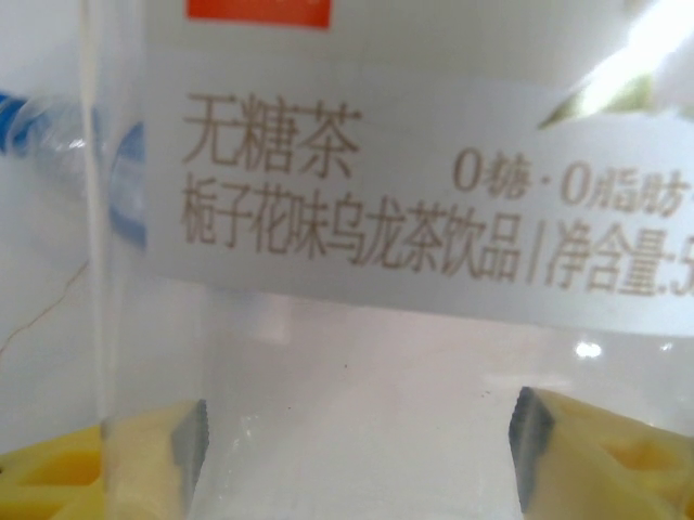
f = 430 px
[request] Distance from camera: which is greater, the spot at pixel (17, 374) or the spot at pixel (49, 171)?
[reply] spot at pixel (49, 171)
